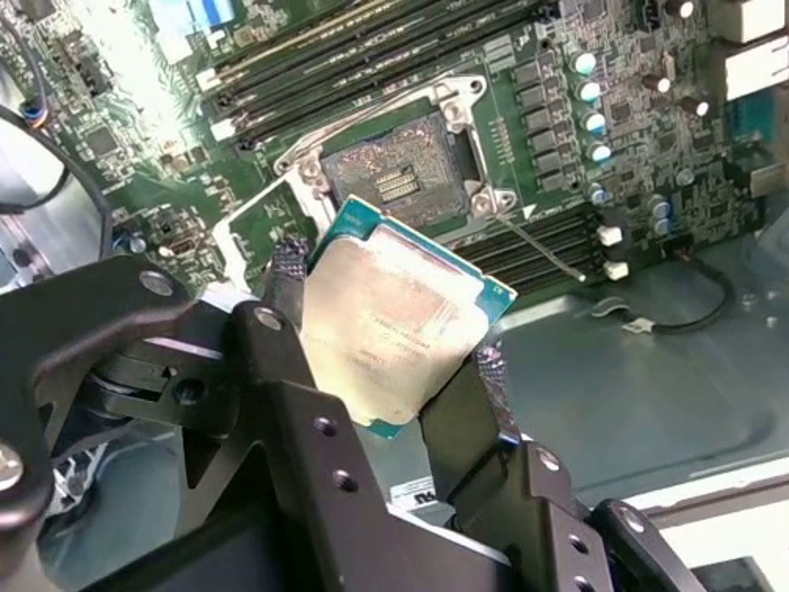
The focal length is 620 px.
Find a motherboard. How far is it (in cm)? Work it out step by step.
Position in the image: (512, 126)
Opposite edges: (64, 147), (745, 147)
Size in pixels = 745 − 64 = 681 px
Real size ≈ 31.8 cm
Depth = focal length × real size / size in pixels = 620 × 31.8 / 681 = 29.0 cm
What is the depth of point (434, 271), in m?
0.14
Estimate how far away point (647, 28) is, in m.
0.25
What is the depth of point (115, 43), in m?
0.27
